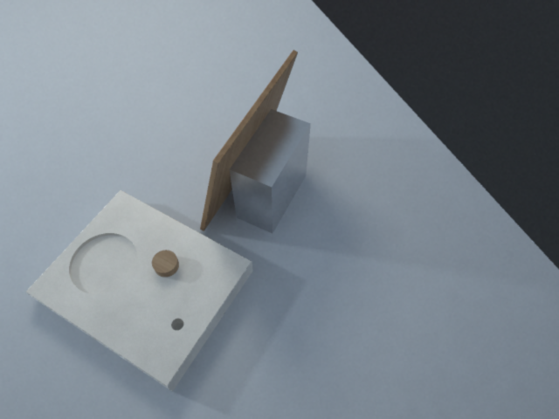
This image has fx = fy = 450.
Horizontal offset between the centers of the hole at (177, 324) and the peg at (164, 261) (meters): 0.049
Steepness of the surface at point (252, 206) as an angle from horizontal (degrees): 90
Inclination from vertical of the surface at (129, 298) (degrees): 90
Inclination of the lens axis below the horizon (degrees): 58
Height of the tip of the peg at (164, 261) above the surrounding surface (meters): 0.009
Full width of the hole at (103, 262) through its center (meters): 0.053
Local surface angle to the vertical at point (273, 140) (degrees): 90
